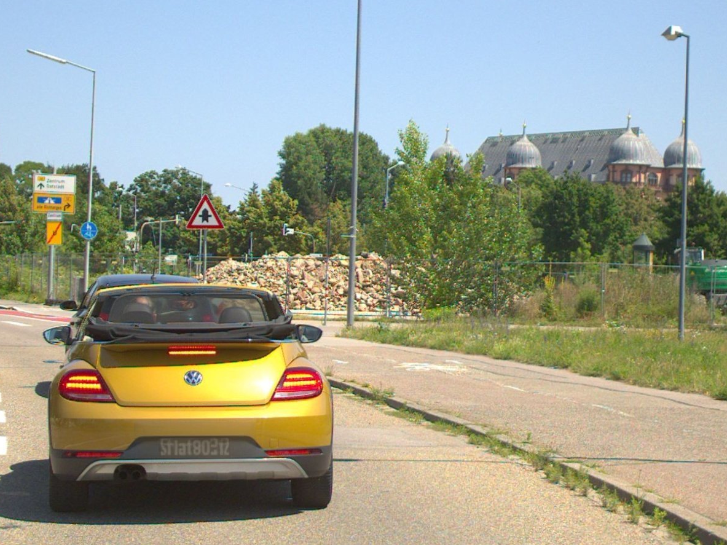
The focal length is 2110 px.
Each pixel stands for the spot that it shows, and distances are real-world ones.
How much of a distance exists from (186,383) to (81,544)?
1.13 m

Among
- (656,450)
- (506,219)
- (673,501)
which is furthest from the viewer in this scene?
(506,219)

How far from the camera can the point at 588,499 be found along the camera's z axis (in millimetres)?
14435

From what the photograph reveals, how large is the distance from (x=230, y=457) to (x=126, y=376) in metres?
0.78

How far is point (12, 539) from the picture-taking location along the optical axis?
12.2 m

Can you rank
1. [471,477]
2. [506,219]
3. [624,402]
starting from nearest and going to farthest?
[471,477]
[624,402]
[506,219]

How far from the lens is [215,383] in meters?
12.3

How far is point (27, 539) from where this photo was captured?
1222cm

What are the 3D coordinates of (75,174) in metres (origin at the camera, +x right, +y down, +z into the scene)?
(-10.95, -3.70, 79.97)

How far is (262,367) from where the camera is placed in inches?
493

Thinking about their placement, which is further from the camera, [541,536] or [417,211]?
[417,211]

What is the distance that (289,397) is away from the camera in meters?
13.3

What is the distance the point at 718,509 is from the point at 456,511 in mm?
1684

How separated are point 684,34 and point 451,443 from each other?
31.9 metres

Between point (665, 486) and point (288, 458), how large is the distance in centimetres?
371

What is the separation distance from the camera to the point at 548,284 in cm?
6848

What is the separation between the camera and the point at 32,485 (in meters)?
15.0

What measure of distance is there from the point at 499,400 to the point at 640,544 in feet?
39.9

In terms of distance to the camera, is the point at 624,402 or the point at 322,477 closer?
the point at 322,477

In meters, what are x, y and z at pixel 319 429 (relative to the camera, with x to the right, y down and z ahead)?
(-0.26, 0.91, 12.35)

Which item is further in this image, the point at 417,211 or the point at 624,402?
the point at 417,211

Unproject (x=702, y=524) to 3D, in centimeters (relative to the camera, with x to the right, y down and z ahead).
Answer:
(200, 148, 1242)

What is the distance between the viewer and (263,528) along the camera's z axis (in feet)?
41.6
